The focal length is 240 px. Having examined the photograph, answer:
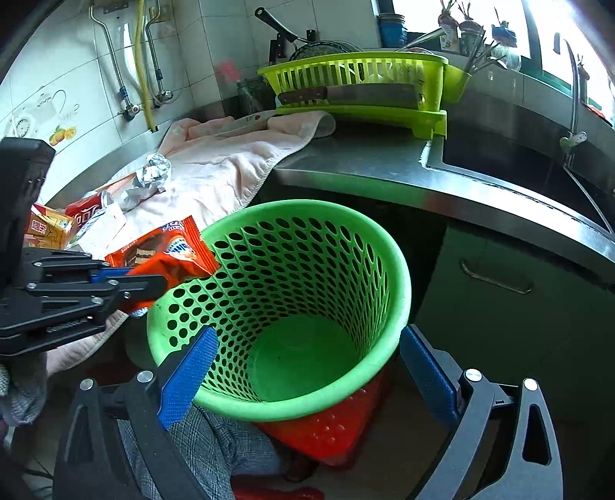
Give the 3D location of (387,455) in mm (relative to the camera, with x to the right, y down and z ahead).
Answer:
(167, 399, 344)

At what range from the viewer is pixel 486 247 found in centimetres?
23.9

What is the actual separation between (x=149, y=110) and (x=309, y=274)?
29.67 inches

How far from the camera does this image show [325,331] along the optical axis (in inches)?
16.22

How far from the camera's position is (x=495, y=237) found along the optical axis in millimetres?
225

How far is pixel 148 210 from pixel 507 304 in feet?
1.88

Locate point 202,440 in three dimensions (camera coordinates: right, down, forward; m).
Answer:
(-0.130, 0.222, 0.212)

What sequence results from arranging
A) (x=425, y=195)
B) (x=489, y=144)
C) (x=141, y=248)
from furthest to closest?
(x=489, y=144)
(x=425, y=195)
(x=141, y=248)

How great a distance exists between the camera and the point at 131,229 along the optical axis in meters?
0.27

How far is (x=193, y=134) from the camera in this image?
659 millimetres

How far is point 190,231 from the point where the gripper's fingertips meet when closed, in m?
0.13

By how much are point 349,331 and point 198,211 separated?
1.011 feet

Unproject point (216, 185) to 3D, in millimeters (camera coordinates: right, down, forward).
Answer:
(-137, -115, 329)

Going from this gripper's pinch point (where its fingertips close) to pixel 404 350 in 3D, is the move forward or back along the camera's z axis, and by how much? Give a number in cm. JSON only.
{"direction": "back", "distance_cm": 2.6}

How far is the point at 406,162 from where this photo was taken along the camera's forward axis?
30.2cm

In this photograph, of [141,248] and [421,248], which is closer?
[141,248]

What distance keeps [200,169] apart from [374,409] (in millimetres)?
528

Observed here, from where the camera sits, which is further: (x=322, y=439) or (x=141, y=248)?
(x=322, y=439)

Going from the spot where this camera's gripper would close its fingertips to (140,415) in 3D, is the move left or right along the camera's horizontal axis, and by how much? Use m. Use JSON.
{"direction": "left", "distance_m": 0.051}

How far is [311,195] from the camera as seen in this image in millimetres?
340

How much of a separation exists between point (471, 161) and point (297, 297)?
2.054ft

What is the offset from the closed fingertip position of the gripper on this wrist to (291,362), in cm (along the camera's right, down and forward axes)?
(-2.7, 13.7, 25.2)

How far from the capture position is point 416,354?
0.09 m

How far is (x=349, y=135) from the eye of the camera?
1.380 feet

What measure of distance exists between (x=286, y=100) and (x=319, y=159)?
23.2 centimetres

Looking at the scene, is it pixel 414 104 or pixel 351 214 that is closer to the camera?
pixel 351 214

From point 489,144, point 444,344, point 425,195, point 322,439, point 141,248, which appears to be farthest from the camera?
point 489,144
